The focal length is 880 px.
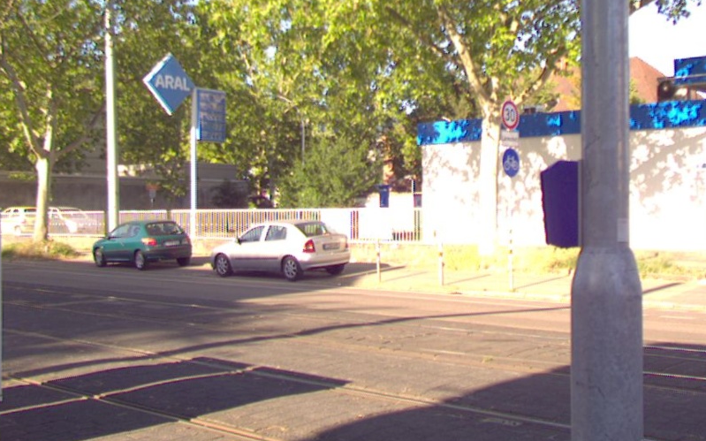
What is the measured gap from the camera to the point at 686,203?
23030 mm

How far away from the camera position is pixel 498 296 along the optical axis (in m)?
17.4

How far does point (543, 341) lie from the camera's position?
935 cm

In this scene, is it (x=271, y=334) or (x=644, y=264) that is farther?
(x=644, y=264)

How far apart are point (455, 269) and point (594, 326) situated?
34.1ft

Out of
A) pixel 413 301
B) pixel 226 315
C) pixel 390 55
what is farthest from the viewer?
pixel 390 55

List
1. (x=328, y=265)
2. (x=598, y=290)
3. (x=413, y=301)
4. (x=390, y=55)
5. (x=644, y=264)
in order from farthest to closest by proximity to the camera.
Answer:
(x=390, y=55), (x=328, y=265), (x=644, y=264), (x=598, y=290), (x=413, y=301)

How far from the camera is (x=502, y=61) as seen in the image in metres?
20.1

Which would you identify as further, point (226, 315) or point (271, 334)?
point (226, 315)

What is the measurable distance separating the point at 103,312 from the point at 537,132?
53.9 feet

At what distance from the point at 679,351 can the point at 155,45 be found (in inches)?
1044

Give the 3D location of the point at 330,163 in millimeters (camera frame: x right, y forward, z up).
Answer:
(-803, 33494, 2100)

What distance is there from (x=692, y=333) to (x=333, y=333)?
417cm

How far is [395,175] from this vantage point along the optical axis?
7197 cm

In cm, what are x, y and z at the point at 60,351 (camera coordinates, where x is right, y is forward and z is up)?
(-299, 911, -129)

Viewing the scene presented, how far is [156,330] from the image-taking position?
1062 centimetres

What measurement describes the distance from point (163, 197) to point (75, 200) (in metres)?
5.98

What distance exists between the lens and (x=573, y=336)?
9.62 meters

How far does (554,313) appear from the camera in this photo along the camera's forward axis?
530 inches

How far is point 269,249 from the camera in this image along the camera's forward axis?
2172 cm

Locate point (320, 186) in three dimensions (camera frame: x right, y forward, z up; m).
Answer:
(-1.21, 33.57, 1.30)

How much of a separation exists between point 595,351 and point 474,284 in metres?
10.5

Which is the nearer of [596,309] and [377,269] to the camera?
[596,309]
